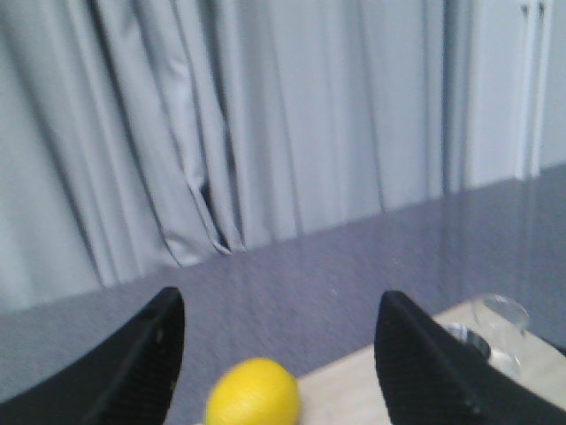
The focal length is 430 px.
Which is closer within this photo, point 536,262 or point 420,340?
point 420,340

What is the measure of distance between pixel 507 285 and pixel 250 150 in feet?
1.377

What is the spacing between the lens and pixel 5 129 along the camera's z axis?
1.833 ft

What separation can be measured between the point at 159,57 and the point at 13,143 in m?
0.220

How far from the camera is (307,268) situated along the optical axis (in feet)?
2.212

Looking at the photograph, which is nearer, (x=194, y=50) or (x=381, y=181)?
(x=194, y=50)

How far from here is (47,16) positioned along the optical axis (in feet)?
1.745

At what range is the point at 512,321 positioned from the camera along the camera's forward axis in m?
0.410

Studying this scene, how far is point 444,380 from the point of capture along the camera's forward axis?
76 millimetres

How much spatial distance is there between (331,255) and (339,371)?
0.281 m

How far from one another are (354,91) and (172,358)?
702 mm

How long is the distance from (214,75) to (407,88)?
0.371m

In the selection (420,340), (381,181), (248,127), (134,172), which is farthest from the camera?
(381,181)

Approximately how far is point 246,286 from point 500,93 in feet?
2.184

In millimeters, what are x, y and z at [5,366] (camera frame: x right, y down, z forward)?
(-325, 201, 514)

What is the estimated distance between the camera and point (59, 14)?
53.7cm

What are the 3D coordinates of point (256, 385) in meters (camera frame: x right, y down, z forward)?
(-0.022, 0.152, 0.349)

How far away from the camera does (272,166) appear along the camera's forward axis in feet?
2.491

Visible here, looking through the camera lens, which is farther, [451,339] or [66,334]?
[66,334]

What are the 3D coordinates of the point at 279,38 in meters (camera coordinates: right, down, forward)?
(-0.006, -0.250, 0.703)

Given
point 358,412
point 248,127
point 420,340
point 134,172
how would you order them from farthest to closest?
point 248,127 → point 134,172 → point 358,412 → point 420,340

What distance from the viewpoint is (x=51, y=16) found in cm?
53.3

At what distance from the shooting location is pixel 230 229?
0.723 meters
